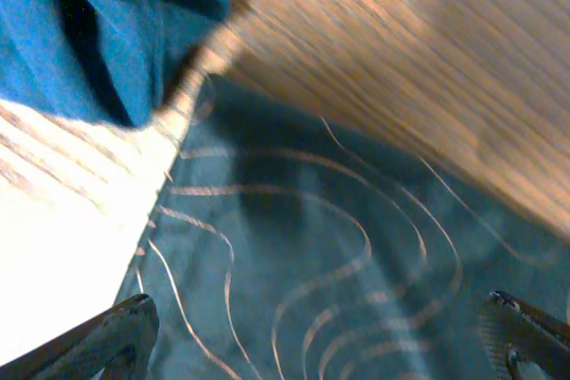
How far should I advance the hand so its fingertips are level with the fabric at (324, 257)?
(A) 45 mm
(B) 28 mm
(A) 45 mm

